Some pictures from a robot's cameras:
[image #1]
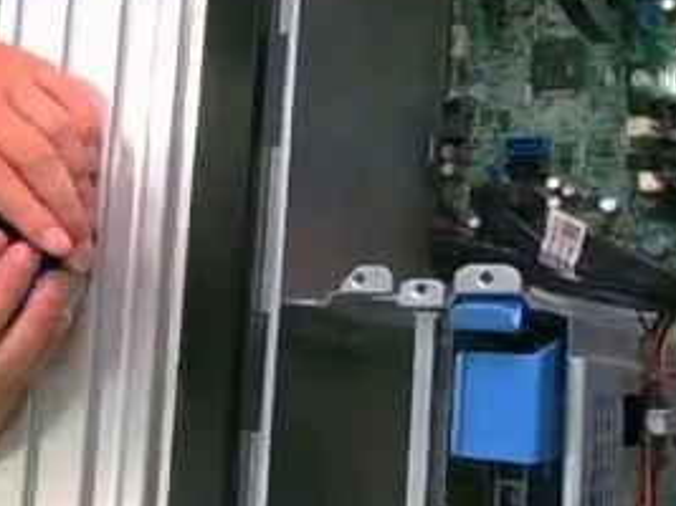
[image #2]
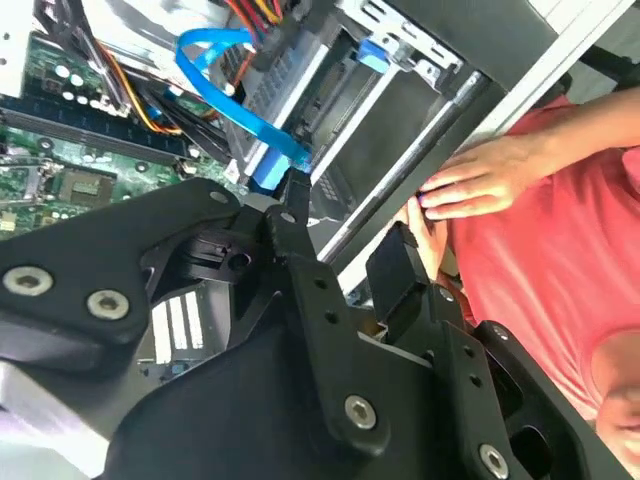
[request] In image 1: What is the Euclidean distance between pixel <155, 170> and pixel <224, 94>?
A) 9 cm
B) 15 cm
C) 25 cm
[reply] C
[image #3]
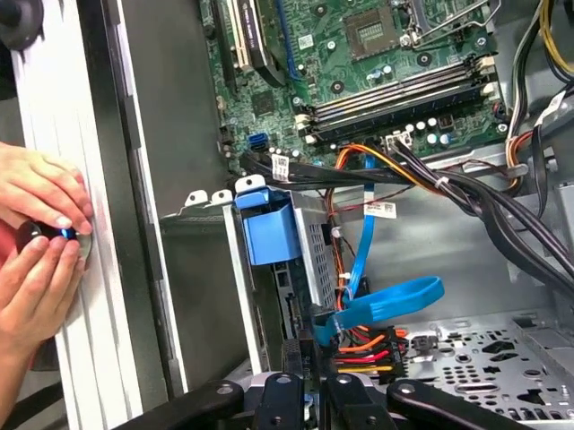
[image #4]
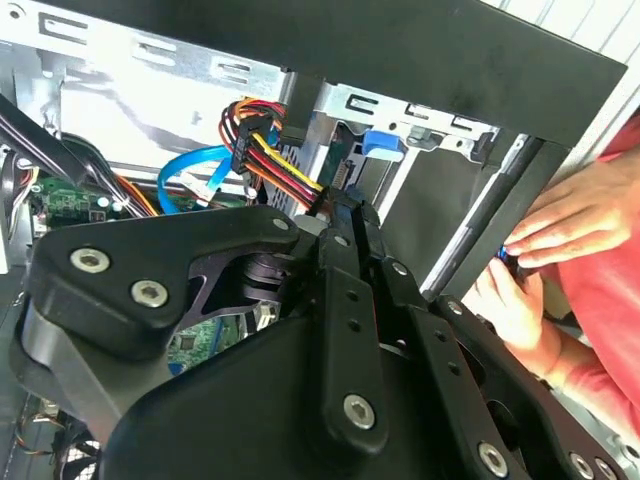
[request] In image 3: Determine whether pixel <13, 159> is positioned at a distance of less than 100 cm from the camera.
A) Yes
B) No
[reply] A
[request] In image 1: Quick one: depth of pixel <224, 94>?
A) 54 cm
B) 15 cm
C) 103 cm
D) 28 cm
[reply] D
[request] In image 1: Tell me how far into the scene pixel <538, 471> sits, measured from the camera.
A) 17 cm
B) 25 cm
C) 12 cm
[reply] B
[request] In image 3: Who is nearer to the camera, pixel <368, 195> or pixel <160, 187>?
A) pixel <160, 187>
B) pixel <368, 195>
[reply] A
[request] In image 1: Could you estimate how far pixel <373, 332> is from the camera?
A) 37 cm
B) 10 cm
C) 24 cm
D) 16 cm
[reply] A
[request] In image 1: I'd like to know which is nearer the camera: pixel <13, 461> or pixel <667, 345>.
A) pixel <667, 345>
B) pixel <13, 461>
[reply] A
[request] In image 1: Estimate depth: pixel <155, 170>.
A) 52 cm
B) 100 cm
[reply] A
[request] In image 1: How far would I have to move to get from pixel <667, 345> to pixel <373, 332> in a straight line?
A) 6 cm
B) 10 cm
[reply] B
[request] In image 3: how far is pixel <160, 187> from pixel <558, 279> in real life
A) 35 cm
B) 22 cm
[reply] B
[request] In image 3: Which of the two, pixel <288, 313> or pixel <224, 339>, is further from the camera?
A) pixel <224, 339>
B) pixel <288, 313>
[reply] A
